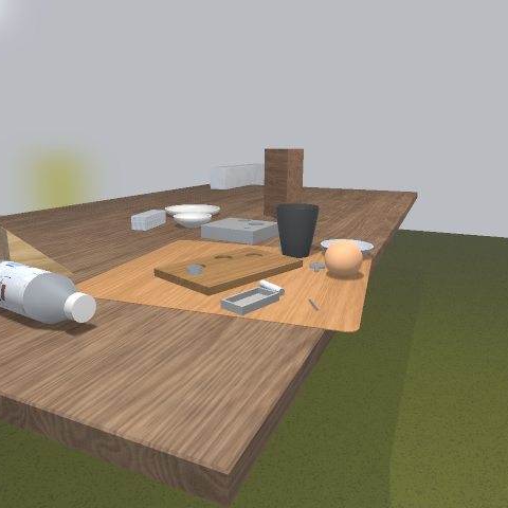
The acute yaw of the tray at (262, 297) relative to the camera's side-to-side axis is 48 degrees.
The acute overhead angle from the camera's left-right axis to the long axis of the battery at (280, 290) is 54 degrees.
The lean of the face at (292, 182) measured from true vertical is 0 degrees.
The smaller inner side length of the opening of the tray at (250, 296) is 30 millimetres.
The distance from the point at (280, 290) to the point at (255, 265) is 112 millimetres.
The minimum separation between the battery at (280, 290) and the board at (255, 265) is 22 millimetres.
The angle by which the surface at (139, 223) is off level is 90 degrees.
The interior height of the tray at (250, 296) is 8 millimetres.
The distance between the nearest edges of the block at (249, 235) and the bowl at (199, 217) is 47 millimetres.
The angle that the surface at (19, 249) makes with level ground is 90 degrees.
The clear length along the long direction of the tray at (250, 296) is 64 millimetres.
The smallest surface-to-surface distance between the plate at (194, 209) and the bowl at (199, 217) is 55 millimetres.
